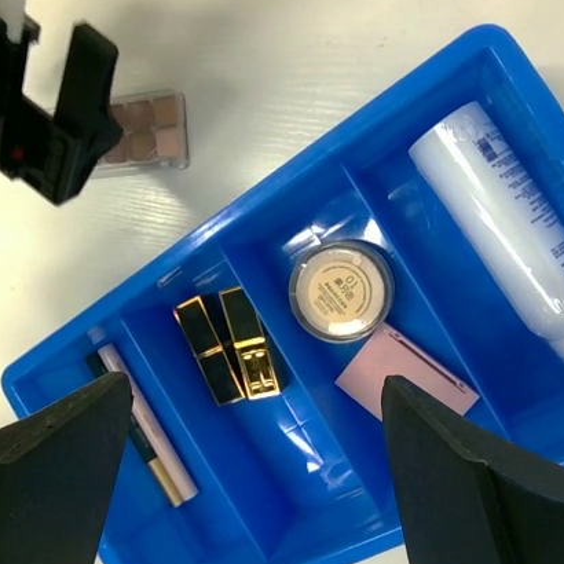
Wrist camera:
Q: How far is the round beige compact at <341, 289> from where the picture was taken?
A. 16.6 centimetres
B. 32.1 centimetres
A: B. 32.1 centimetres
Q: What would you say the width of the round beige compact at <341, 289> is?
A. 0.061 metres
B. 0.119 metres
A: A. 0.061 metres
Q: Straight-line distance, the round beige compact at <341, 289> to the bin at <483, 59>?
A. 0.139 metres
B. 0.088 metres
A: A. 0.139 metres
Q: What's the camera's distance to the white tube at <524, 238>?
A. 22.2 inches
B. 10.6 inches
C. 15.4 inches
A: B. 10.6 inches
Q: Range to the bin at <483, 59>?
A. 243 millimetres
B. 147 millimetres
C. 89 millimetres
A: A. 243 millimetres
